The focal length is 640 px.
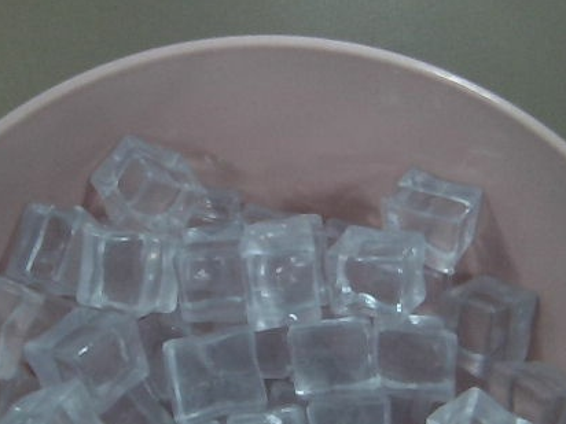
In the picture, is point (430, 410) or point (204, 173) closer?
point (430, 410)

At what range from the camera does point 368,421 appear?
0.554 ft

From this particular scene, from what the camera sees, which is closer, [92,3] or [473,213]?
[473,213]

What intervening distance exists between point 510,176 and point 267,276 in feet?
0.24

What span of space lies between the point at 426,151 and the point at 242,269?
0.06 m

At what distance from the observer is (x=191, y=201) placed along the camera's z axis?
0.607 ft

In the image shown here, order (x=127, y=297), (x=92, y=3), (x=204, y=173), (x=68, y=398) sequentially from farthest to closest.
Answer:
(x=92, y=3), (x=204, y=173), (x=127, y=297), (x=68, y=398)

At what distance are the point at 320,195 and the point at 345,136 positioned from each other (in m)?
0.03

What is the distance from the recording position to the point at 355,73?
177 millimetres

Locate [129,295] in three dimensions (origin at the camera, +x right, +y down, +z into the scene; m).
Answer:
(-0.042, 0.023, 0.173)

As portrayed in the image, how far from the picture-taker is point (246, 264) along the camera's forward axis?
0.18 m

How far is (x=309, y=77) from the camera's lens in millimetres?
179

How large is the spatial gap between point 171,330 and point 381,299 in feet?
0.20

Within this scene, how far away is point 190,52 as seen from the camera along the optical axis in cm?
16.7

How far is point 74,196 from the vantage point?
184mm

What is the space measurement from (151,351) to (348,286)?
0.192ft

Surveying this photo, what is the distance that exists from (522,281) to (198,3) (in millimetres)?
194

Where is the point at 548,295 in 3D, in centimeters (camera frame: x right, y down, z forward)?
(7.6, 2.4, 18.6)

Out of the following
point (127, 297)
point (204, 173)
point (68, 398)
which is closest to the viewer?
point (68, 398)

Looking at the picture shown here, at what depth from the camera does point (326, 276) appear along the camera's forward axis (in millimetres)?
181

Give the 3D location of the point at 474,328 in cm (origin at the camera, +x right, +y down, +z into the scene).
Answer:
(5.6, 3.4, 18.9)

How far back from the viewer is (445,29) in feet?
1.01
